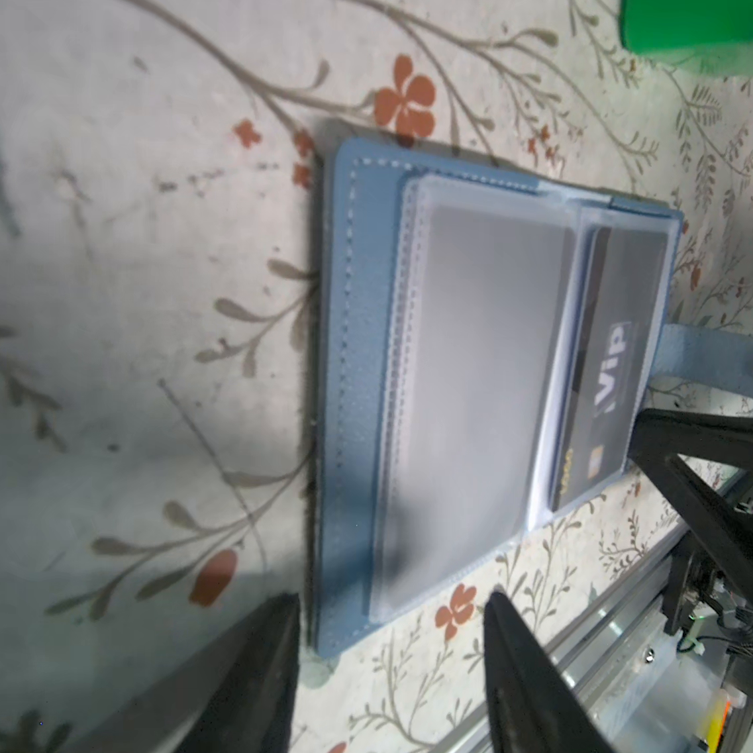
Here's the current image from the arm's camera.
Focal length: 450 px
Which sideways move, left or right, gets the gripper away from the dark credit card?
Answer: Left.
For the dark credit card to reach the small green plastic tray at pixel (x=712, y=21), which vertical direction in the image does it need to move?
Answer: Up.
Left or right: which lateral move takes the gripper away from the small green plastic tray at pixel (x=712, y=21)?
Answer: Left.
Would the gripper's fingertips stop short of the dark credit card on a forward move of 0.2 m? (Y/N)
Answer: N.
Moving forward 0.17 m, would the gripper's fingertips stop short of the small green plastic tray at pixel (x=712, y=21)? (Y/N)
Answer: N.
